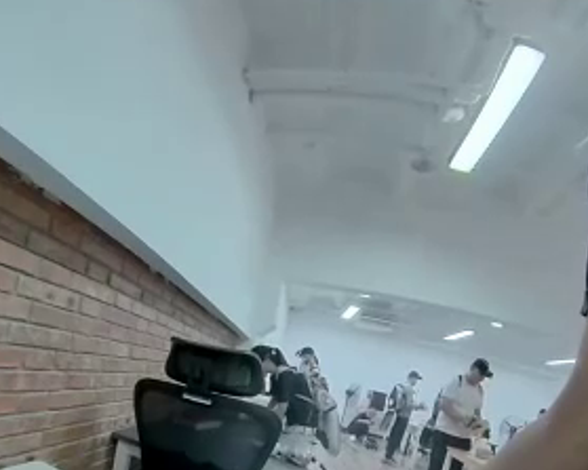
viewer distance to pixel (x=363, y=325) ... 17.5 feet
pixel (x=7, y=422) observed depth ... 1.5 feet
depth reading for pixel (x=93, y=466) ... 2.5 feet
